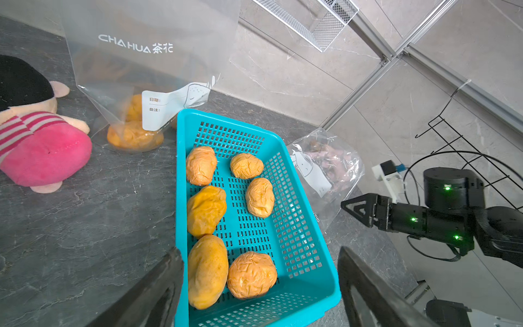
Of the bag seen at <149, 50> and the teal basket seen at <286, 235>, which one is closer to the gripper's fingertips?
The bag.
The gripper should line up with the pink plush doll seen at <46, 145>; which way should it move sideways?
Left.
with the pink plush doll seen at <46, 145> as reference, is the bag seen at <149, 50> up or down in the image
Up.
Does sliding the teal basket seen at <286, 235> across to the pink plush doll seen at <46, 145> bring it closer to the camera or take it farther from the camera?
Closer.
